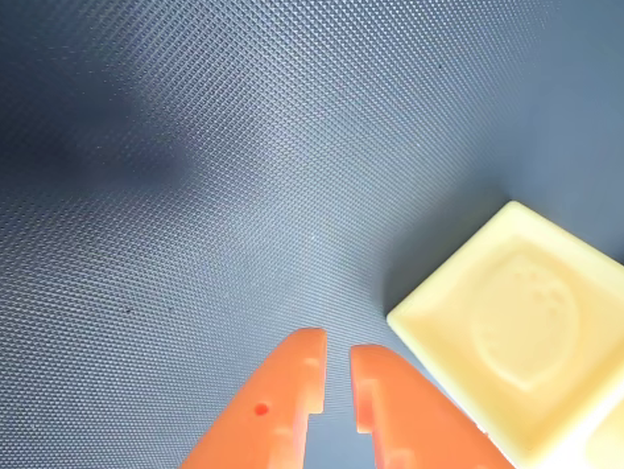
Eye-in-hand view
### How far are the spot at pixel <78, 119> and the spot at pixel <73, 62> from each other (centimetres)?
roughly 1.6 cm

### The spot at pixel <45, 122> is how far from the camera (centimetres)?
roughly 12.5 cm

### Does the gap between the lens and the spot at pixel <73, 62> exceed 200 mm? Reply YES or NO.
NO

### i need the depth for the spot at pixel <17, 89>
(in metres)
roughly 0.118 m

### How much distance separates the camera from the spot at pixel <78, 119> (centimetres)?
roughly 12.9 cm

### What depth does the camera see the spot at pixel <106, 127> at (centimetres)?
roughly 13.3 cm

